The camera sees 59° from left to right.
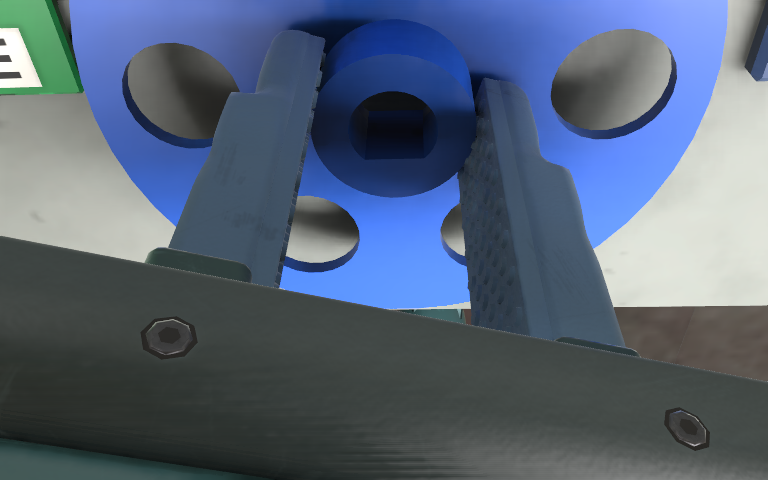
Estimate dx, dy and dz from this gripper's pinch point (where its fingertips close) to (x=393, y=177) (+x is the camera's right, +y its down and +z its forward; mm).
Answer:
(0, 18, -3)

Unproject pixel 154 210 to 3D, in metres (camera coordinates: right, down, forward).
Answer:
(-0.071, -0.009, 0.209)

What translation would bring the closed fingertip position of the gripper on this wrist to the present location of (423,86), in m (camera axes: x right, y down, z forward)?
(0.005, 0.002, -0.018)

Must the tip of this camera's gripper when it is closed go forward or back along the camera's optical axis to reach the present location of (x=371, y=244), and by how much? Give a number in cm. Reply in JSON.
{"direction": "forward", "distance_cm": 3.1}

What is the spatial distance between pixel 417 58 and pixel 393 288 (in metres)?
0.080

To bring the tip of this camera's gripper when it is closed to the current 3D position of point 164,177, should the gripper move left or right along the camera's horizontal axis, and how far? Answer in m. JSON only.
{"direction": "left", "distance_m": 0.057}

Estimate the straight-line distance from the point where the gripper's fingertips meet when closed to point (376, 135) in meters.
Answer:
0.009

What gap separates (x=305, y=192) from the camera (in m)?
0.170

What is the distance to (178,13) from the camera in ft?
0.460

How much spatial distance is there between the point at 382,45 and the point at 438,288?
0.081 metres

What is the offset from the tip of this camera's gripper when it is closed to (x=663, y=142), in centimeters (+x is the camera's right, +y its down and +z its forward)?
(6.3, 0.9, 0.8)

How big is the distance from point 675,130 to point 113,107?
129 millimetres

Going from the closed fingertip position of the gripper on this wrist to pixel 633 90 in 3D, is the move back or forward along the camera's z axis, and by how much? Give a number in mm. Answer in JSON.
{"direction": "forward", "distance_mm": 28}

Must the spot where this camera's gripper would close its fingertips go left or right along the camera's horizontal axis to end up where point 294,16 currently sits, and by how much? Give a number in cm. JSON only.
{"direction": "left", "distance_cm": 2.1}

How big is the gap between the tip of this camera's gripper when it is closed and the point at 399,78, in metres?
0.019

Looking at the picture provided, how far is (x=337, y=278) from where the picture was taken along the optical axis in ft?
0.621

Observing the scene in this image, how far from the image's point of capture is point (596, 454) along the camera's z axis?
6.2 centimetres

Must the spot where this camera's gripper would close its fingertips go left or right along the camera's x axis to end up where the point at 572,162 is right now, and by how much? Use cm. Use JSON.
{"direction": "right", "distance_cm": 4.3}

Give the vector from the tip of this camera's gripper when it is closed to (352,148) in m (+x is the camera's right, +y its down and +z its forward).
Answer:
(-0.009, 0.012, -0.008)

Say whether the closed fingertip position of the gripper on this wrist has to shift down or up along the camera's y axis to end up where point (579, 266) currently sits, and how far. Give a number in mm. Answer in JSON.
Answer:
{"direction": "down", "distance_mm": 36}
